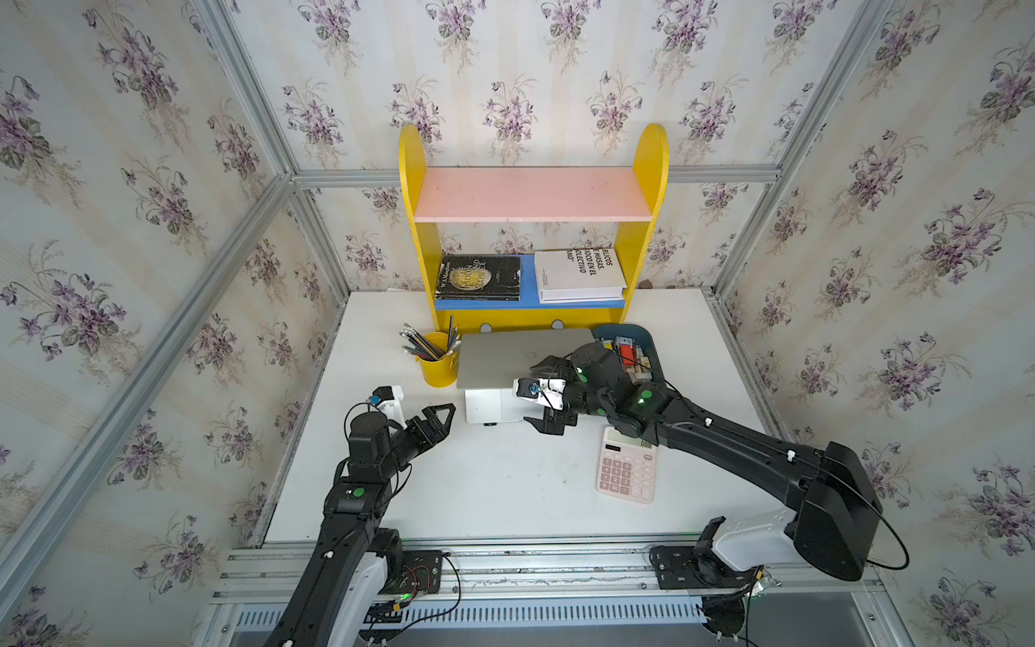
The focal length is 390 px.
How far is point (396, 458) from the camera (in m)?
0.678
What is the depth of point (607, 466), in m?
0.865
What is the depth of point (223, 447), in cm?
76.7
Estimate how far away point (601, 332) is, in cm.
104.9
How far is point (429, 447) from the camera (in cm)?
71.4
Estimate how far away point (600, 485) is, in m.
0.843
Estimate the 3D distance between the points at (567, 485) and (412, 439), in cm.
36.0
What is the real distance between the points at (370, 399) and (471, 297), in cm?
37.1
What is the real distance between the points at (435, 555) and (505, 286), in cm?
61.7
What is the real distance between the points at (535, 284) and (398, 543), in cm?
64.3
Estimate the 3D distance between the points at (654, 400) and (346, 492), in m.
0.478
